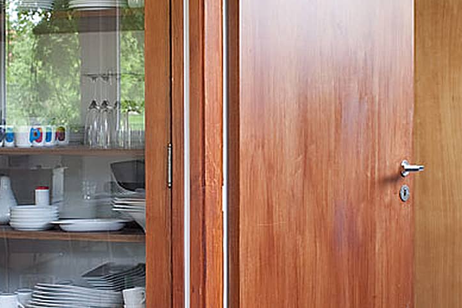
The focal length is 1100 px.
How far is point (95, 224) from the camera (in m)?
3.07
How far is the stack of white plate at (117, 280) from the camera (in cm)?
305.5
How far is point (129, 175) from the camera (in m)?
2.99
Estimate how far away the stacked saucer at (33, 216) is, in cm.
314.6
